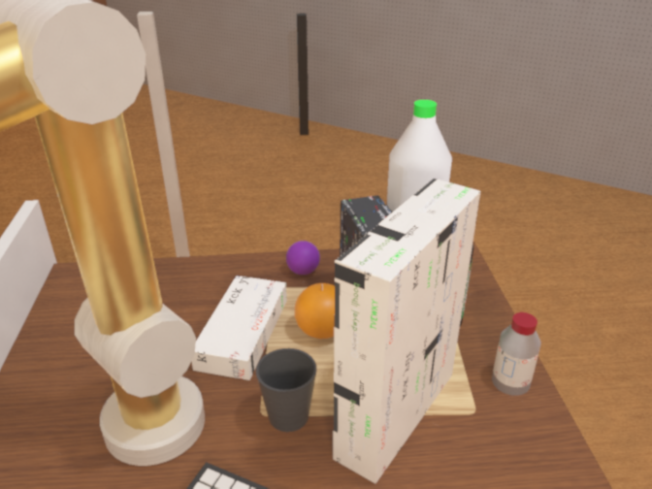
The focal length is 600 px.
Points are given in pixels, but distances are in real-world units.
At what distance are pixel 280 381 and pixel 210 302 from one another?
24.6 cm

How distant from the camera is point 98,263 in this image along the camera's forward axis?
1.870 feet

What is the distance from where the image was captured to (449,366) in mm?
790

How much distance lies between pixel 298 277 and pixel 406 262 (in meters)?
0.482

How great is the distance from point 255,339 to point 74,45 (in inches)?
18.77

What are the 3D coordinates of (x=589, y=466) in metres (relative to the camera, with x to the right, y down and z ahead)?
(0.306, 0.257, 0.697)

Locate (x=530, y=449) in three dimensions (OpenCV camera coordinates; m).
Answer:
(0.244, 0.245, 0.717)

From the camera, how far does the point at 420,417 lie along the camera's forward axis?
0.749 metres

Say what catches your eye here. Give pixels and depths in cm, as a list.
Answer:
- bottle (516, 355): 75.4 cm
- box (399, 322): 57.6 cm
- ball (303, 257): 98.1 cm
- cup (286, 376): 76.0 cm

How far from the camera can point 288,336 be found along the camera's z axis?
88.5 cm

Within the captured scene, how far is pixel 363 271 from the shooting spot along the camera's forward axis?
536mm

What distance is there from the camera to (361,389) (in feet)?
2.014

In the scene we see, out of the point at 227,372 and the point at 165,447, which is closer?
the point at 165,447

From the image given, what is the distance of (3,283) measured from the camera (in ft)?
2.798

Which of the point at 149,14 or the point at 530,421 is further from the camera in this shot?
the point at 149,14

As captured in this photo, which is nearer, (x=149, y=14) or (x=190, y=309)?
(x=190, y=309)

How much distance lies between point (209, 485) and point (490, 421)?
34.9 cm

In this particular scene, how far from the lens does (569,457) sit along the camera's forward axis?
70.8 cm
